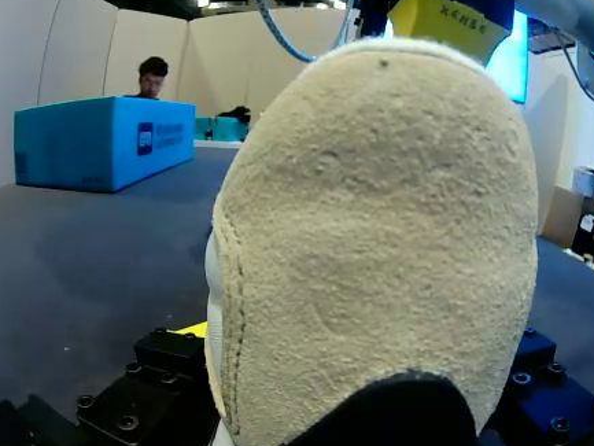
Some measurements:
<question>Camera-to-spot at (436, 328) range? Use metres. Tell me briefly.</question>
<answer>0.04 m from the camera.</answer>
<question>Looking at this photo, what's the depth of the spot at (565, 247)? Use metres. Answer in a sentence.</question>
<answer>The camera is 1.88 m from the spot at (565, 247).</answer>
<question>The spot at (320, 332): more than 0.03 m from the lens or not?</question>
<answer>Yep</answer>
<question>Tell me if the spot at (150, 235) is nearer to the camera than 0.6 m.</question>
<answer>Yep</answer>
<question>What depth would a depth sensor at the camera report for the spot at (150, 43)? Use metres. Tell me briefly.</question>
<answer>About 2.09 m from the camera.</answer>
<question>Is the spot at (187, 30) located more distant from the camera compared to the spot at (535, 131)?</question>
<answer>Yep</answer>
